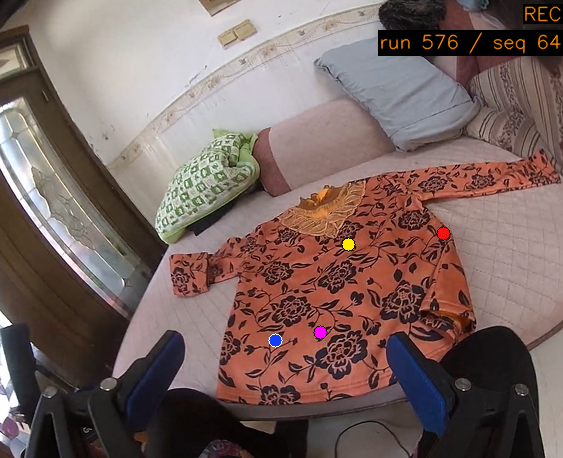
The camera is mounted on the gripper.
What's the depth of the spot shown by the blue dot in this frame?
Approx. 37.4 centimetres.
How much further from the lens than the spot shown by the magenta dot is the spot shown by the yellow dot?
Approx. 13.2 centimetres.
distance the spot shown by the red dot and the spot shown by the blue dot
Approx. 34.4 centimetres.
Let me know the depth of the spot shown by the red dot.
Approx. 35.5 centimetres.
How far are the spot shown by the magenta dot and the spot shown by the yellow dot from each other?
Approx. 19.9 centimetres.
